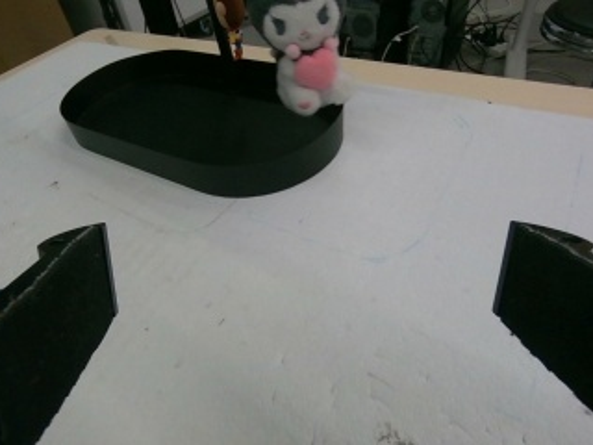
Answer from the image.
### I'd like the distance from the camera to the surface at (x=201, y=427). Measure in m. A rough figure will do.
0.18m

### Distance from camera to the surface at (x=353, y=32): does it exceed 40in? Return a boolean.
true

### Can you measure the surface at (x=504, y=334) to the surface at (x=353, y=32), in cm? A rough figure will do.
156cm

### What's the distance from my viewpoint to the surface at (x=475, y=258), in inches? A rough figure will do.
9in

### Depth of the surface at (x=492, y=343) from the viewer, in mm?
203mm

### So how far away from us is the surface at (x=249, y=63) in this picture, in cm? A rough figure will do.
40cm

